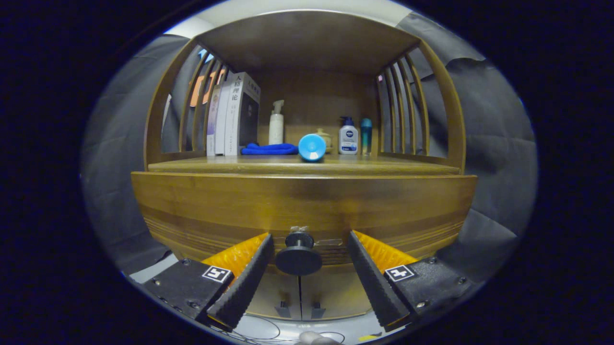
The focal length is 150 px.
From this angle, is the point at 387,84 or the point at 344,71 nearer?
the point at 387,84

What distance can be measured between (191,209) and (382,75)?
0.673 metres

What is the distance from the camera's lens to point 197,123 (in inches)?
11.52

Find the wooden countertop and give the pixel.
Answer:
[383, 165]

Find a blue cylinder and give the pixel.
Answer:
[312, 146]

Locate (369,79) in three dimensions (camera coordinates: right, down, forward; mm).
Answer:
(229, -432, 458)

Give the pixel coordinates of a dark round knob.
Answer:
[298,258]

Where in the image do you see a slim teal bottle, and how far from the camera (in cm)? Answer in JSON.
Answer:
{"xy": [366, 134], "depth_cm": 49.5}

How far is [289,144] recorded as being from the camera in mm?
386

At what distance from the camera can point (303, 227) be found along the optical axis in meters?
0.144

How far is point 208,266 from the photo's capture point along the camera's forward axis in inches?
2.51

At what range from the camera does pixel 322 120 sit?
49.5 centimetres

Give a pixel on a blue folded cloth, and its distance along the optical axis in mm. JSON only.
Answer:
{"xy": [268, 149], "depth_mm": 366}

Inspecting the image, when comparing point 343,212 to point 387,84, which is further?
point 387,84

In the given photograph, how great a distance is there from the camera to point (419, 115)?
0.279 metres

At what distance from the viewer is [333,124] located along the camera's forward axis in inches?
19.63

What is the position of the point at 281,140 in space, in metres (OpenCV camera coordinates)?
(-0.092, -0.127, 0.465)

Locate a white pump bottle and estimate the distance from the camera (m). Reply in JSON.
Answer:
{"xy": [276, 123], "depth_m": 0.447}

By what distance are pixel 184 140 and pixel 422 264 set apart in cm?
43.3

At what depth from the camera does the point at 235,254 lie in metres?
0.096

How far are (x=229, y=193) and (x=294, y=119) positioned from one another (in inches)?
16.88

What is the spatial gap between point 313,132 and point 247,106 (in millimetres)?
239

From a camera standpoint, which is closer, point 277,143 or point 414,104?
point 414,104
